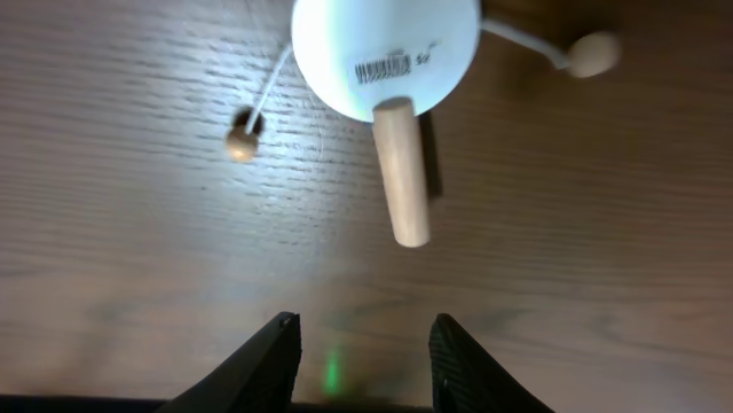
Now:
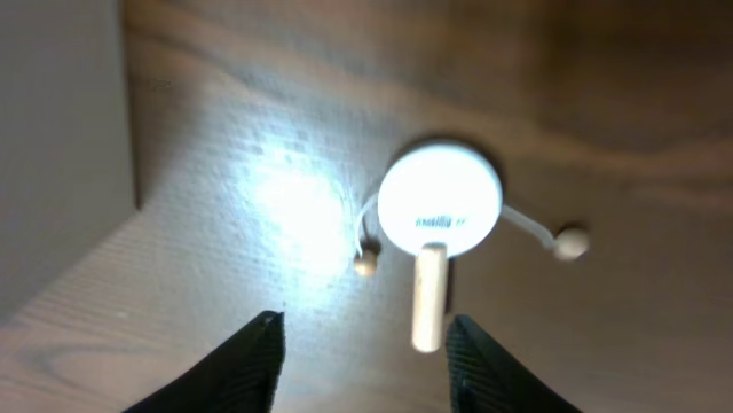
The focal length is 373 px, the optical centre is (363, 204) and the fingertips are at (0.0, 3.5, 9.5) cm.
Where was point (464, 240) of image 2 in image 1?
[436, 87]
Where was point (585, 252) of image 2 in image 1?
[614, 65]
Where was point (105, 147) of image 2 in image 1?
out of view
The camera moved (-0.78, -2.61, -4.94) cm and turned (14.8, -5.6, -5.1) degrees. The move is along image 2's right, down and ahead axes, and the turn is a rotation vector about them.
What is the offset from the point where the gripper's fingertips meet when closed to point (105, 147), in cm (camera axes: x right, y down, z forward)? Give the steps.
In image 1: out of view, so can't triangulate
Estimated depth ≈ 15.1 cm
Right of the camera = (x − centre x) × depth ÷ focal length = (105 − 363) × 15.1 ÷ 373 = -10.4 cm
Down from the camera = (y − centre y) × depth ÷ focal length = (147 − 204) × 15.1 ÷ 373 = -2.3 cm
Offset = (right, down, depth) − fingertips = (-10.4, -2.3, 15.1) − (0.0, 3.5, 9.5) = (-10.4, -5.8, 5.6) cm
Between the fingers? no
